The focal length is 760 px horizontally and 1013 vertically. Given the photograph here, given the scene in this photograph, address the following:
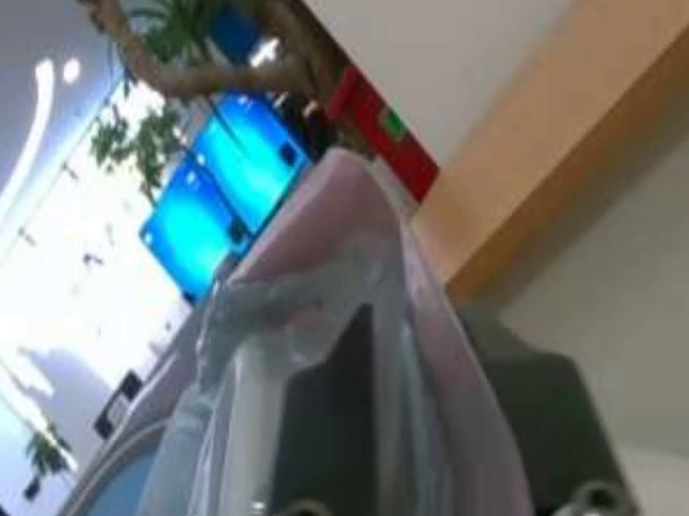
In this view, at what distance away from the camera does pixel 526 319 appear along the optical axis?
0.40m

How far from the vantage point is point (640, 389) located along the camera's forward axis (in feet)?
1.27

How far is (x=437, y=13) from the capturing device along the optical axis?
0.74m

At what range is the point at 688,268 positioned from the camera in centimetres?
34.5

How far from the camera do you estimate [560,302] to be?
386mm

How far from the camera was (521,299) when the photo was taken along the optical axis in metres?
0.40

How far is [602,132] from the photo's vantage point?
0.31 metres

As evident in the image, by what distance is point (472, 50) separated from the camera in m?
0.74

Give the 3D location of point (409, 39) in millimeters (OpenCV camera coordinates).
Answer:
(66, -167, 772)

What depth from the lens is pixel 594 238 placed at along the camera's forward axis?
1.179ft
